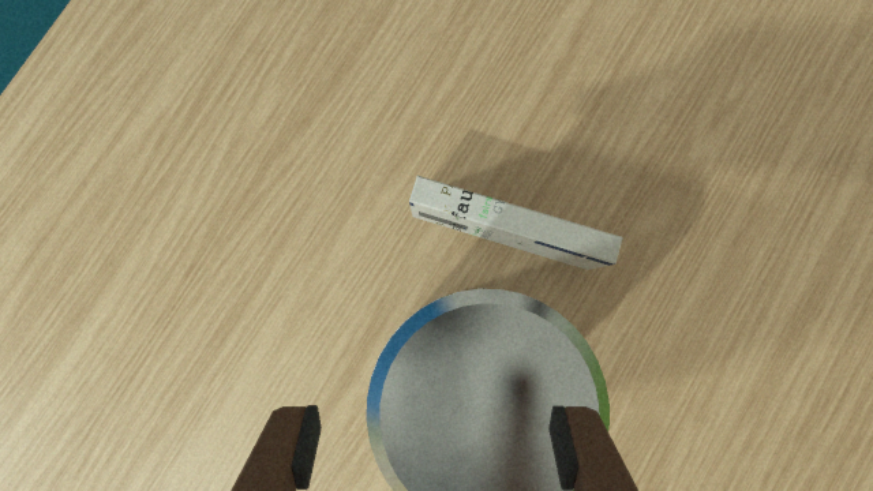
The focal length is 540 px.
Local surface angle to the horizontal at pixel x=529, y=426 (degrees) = 0
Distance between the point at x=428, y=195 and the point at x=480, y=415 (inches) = 4.3
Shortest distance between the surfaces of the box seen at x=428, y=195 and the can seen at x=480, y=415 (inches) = 1.1
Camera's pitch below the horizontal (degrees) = 84
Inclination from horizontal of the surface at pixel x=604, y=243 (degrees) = 0
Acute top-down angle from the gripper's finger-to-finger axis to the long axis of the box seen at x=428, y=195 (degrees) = 17
